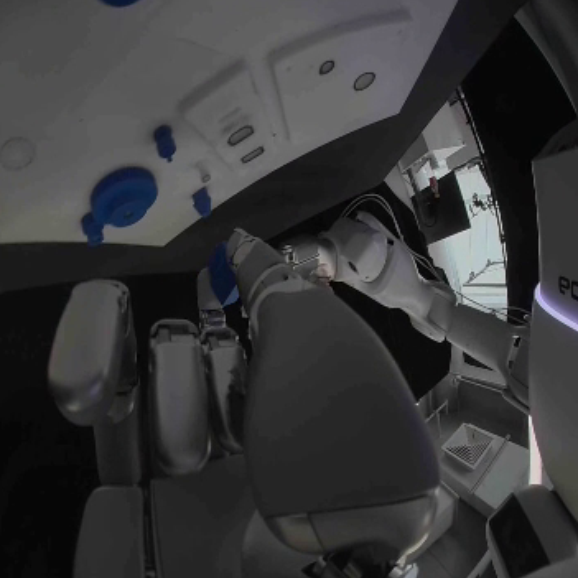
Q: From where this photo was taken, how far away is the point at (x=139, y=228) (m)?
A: 0.233
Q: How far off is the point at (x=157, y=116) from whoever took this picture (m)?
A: 0.120
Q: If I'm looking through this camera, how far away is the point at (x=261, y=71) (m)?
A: 0.131
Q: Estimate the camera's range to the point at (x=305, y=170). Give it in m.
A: 0.341
